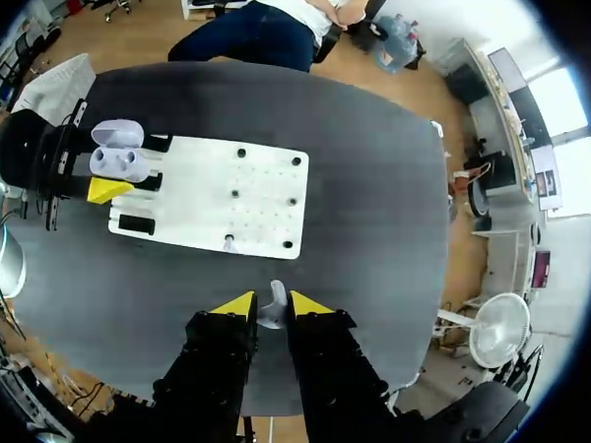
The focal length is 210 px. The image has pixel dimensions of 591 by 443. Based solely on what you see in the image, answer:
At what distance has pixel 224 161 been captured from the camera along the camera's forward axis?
276mm

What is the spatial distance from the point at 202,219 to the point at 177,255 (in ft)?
0.212

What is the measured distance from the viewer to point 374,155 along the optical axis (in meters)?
0.351

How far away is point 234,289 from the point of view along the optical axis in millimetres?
276

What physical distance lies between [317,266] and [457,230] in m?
1.879

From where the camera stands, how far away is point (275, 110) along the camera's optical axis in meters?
0.307

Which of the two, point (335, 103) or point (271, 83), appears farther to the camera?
point (335, 103)

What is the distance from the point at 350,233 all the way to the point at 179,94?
37.4 cm

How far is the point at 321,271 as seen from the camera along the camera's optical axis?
1.021 ft

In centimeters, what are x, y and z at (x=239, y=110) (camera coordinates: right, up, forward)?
(-8.6, 17.8, 29.2)

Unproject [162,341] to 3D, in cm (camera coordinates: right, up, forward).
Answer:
(-20.6, -19.2, 23.9)

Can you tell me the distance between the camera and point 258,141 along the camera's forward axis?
29.7 centimetres

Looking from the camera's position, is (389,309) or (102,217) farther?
(389,309)

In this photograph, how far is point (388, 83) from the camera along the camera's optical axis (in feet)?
4.389

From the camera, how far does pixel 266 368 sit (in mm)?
279

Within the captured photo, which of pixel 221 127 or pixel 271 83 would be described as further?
pixel 271 83

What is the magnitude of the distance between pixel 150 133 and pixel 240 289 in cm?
28.6

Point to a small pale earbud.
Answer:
(276, 298)
